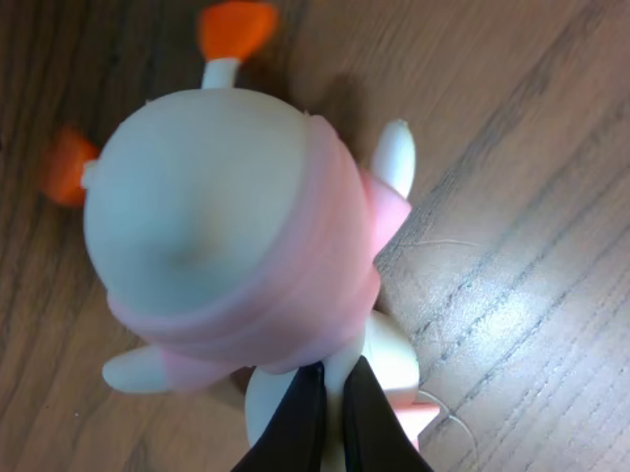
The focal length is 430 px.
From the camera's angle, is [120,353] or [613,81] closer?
[613,81]

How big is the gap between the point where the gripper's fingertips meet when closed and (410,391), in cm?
3.7

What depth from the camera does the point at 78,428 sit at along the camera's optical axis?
0.442 ft

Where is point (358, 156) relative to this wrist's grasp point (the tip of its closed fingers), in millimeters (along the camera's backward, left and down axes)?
(-15, -8, -55)

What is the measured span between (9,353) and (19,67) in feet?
0.264

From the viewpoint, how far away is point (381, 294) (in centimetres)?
12.1

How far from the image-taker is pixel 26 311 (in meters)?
0.123

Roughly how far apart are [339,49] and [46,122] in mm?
75

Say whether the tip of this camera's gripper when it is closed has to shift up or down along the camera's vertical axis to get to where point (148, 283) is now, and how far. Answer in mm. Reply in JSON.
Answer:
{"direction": "up", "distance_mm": 26}

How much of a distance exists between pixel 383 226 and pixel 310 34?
0.163ft

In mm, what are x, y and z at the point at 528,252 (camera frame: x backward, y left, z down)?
(-117, -60, 5)

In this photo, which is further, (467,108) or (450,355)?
(450,355)

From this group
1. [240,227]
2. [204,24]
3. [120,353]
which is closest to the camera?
[240,227]

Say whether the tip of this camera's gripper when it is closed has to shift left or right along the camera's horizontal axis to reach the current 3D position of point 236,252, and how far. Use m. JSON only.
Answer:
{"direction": "left", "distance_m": 0.016}

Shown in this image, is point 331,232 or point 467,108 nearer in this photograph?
point 331,232

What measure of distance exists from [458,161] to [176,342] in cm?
8.0

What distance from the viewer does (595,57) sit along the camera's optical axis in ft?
0.333

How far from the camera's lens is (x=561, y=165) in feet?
0.360

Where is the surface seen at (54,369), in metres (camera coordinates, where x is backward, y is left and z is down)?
(-0.129, 0.077, 0.040)

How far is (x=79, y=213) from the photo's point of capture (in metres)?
0.114

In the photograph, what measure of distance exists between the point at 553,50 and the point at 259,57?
7.2 centimetres

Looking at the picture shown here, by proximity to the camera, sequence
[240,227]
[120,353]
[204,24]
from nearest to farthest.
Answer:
[240,227], [204,24], [120,353]

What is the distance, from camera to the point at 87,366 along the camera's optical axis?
12.8 cm

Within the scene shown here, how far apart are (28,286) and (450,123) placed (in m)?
0.123

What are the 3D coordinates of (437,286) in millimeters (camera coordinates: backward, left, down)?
(-120, -35, 14)

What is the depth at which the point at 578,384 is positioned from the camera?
0.130m

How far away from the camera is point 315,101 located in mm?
105
